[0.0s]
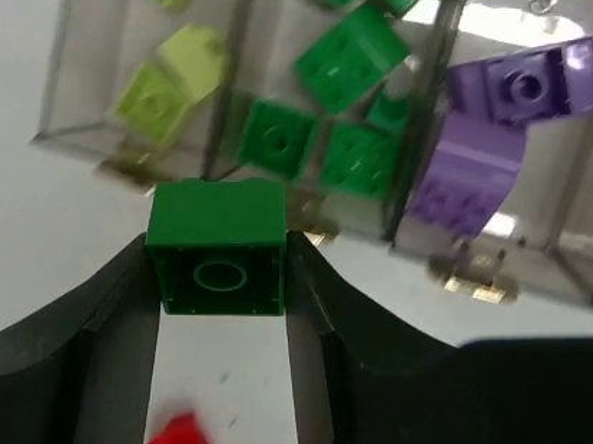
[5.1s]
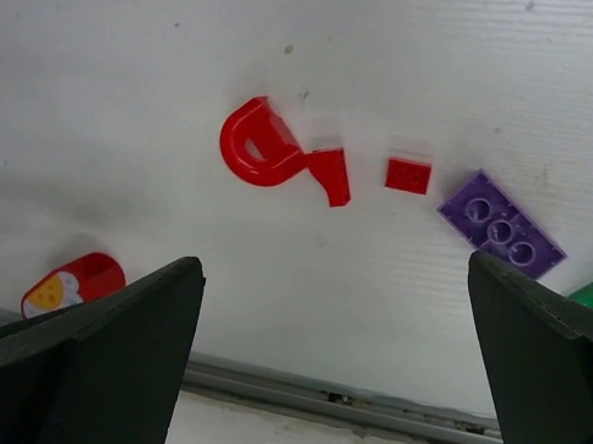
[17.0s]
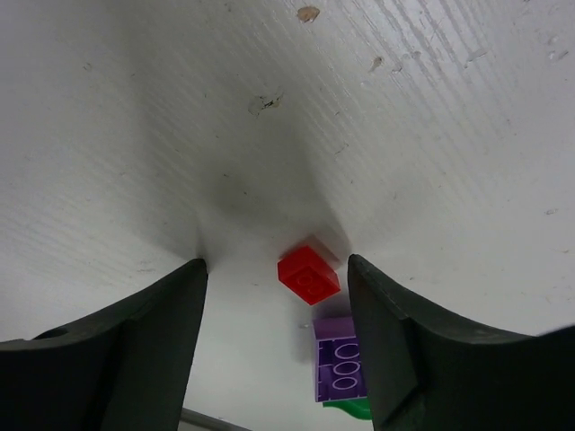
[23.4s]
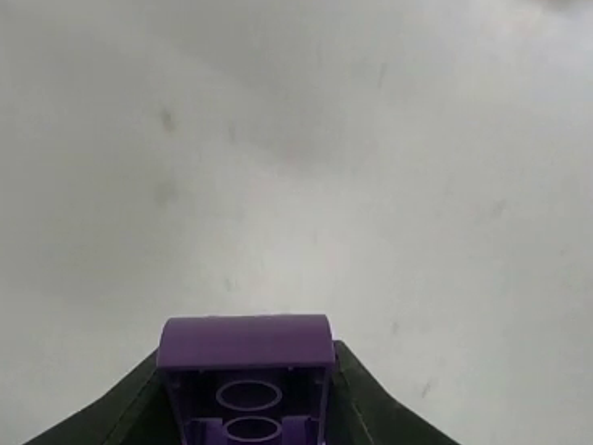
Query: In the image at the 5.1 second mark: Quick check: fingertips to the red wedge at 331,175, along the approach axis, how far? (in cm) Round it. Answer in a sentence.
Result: Depth-wise, along the approach, the red wedge at 331,175 lies in front of the fingers by 10 cm.
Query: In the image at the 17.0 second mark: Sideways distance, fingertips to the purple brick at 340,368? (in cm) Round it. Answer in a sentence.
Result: Compared with the fingertips, the purple brick at 340,368 sits off to the side by 3 cm right.
